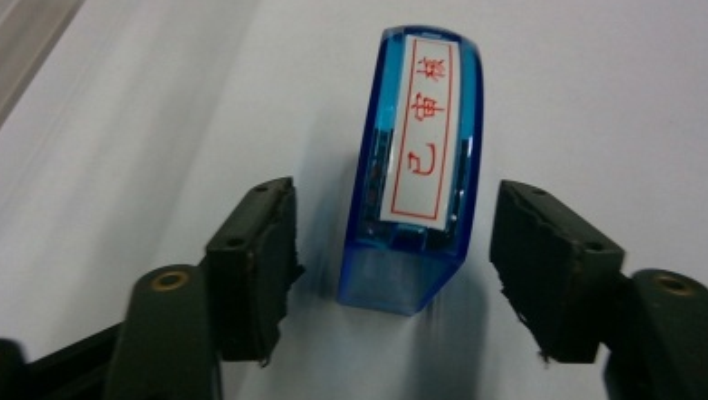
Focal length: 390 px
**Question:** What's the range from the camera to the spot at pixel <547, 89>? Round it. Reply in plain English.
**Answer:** The spot at pixel <547, 89> has a depth from the camera of 6 inches.

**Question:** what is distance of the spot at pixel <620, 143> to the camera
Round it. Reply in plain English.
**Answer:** The camera is separated from the spot at pixel <620, 143> by 5 inches.

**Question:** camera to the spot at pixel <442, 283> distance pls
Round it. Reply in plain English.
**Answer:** The camera's distance to the spot at pixel <442, 283> comes out to 3 inches.

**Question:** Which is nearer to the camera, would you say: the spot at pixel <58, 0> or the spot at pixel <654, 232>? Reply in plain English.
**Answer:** For the spot at pixel <58, 0> versus the spot at pixel <654, 232>, closer to the camera is the spot at pixel <654, 232>.

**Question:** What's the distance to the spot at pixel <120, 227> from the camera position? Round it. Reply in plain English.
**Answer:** The spot at pixel <120, 227> lies at roughly 5 inches from the camera.

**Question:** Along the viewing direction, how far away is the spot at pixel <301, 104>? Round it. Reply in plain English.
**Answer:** Relative to the camera, the spot at pixel <301, 104> sits at a depth of 5 inches.

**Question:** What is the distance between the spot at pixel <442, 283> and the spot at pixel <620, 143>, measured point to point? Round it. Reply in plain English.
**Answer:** Measured point to point, the spot at pixel <442, 283> and the spot at pixel <620, 143> are 4 inches apart.

